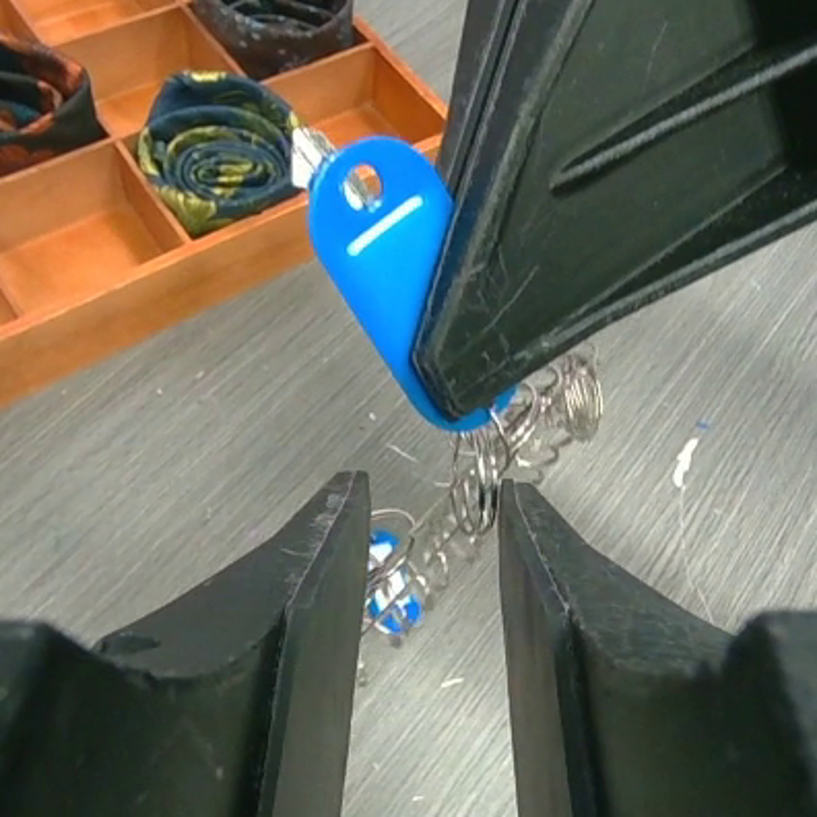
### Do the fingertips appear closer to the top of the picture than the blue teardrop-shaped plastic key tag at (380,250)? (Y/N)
N.

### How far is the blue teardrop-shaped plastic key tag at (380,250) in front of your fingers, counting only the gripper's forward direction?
About 7 mm, forward only.

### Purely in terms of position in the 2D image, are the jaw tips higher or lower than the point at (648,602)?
In the 2D image, the jaw tips appear higher than the point at (648,602).

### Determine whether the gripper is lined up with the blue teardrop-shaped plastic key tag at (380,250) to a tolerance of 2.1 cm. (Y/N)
N.

